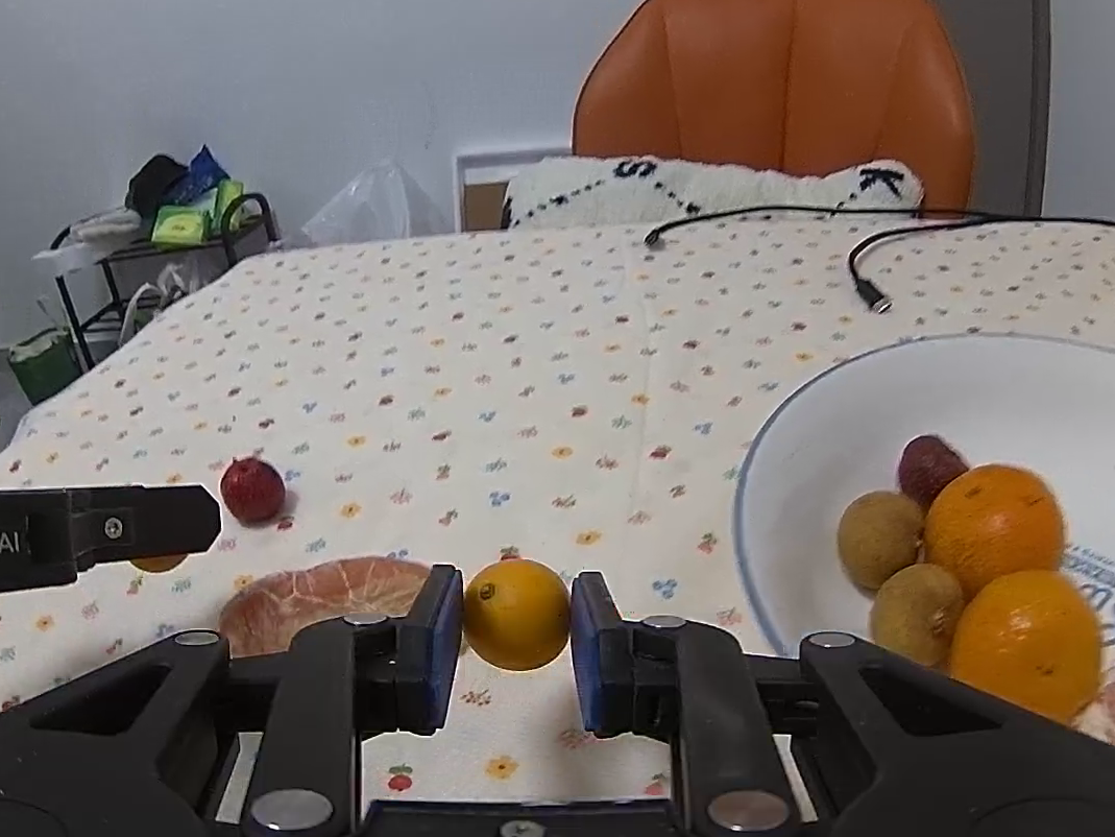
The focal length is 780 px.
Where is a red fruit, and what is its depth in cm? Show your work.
Location: (252, 489)
Edge pixels: (228, 466), (277, 515)
Apparent size = √((277 - 228)² + (515 - 466)²) = 69 px
Actual size ≈ 2.6 cm
Depth = focal length · actual size / apparent size = 780 · 2.6 / 69 = 29.4 cm
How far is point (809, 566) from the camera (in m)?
0.201
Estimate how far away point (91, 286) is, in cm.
201.1
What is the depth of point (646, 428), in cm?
30.7
